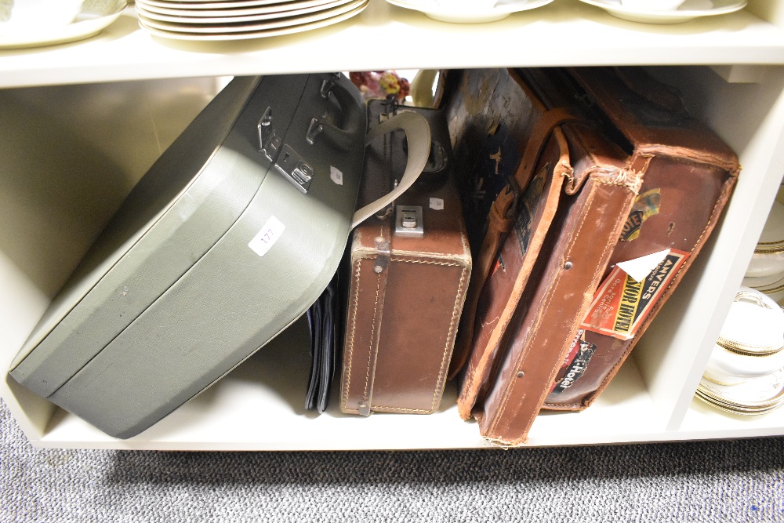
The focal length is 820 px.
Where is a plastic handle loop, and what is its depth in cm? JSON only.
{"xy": [414, 160], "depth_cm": 95.0}
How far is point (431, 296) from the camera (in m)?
0.897
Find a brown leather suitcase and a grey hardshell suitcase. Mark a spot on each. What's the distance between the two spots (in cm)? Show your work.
Brown leather suitcase: at (600, 234), depth ≈ 82.0 cm
Grey hardshell suitcase: at (205, 252), depth ≈ 80.8 cm
Offset in the image plane ≈ 39.3 cm
Depth offset = 82.0 - 80.8 = 1.2 cm
Straight-line distance = √(offset in the image plane² + depth offset²) = √(39.3² + 1.2²) = 39.3 cm
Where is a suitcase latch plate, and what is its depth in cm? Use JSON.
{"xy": [294, 168], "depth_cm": 87.3}
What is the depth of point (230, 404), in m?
1.013
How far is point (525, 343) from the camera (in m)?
0.893
